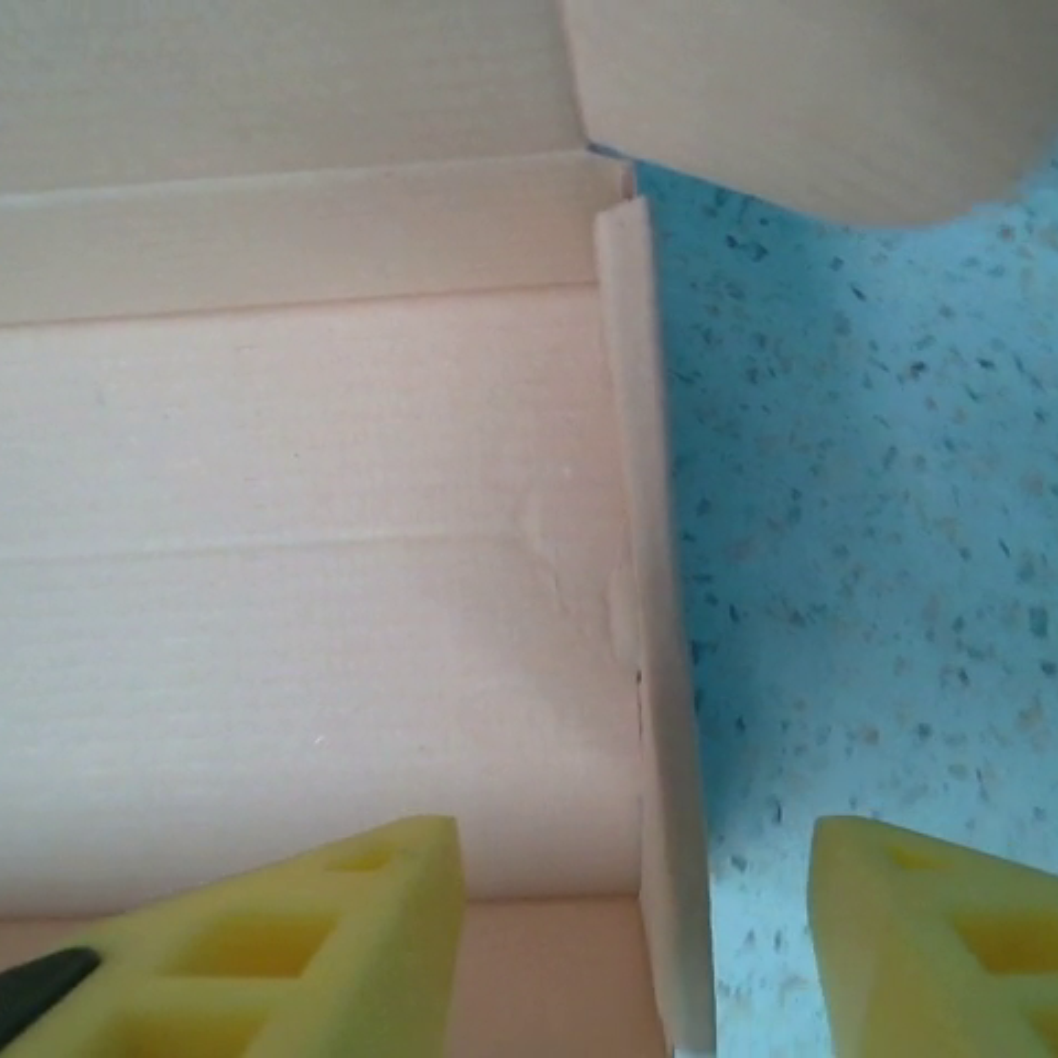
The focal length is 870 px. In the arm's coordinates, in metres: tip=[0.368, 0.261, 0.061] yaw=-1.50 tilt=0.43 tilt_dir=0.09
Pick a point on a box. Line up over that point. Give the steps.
Box: at (294, 538)
Spot straight below the gripper: (635, 834)
Offset right in the image ~ -0.056 m
Offset up in the image ~ 0.034 m
Image right, in the arm's axes = (cos(yaw), sin(yaw)) = (cos(-1.50), sin(-1.50)) = (0.071, -0.997)
Image up, in the arm's axes = (-sin(yaw), cos(yaw)) = (0.997, 0.071)
Move = offset right * image right + offset up * image up = -0.056 * (0.071, -0.997) + 0.034 * (0.997, 0.071) = (0.030, 0.058) m
New position = tip + move = (0.368, 0.261) + (0.030, 0.058) = (0.398, 0.319) m
Length of the move = sqrt(0.030**2 + 0.058**2) = 0.065 m
Lined up already (within 0.02 m)? 0.065 >= 0.02, so no
